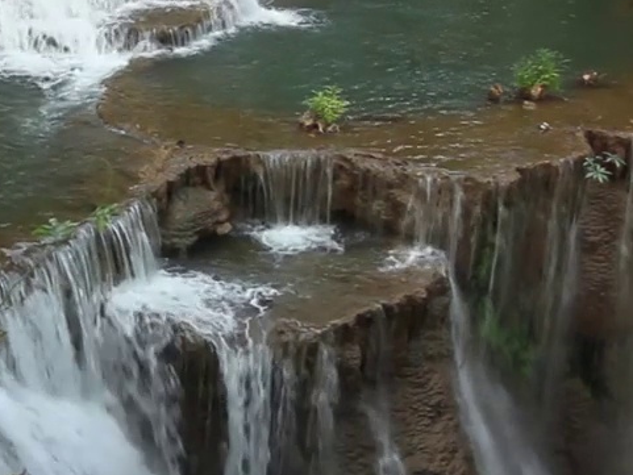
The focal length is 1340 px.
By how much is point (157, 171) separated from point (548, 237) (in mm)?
2546

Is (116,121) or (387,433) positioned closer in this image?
(387,433)

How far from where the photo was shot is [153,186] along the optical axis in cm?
807

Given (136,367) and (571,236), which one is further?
(571,236)

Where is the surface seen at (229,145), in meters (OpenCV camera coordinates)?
(-0.57, -0.60, 8.71)

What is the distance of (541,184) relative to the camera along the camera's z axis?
28.3 ft

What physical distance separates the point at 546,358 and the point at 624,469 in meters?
1.06

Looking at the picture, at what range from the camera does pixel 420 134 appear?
9066 millimetres

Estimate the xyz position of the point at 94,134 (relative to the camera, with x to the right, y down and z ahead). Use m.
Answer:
(-1.52, -0.70, 9.04)

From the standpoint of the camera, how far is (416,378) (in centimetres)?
762

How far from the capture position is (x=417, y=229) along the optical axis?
829cm

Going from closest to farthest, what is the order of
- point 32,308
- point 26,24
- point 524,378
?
point 32,308 → point 524,378 → point 26,24

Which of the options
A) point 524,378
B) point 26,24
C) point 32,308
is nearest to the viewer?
point 32,308

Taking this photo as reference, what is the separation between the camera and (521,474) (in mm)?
8682

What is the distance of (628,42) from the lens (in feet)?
38.2

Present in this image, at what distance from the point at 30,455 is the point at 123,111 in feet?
10.7

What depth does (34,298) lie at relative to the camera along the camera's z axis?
282 inches

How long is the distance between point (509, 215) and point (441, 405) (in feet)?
4.70

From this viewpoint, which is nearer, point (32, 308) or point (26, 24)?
point (32, 308)

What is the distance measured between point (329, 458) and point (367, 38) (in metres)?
4.91

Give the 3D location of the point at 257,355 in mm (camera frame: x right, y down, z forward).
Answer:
(-317, 626, 7110)

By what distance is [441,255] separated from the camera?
814 cm

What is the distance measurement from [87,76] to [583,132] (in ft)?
12.6
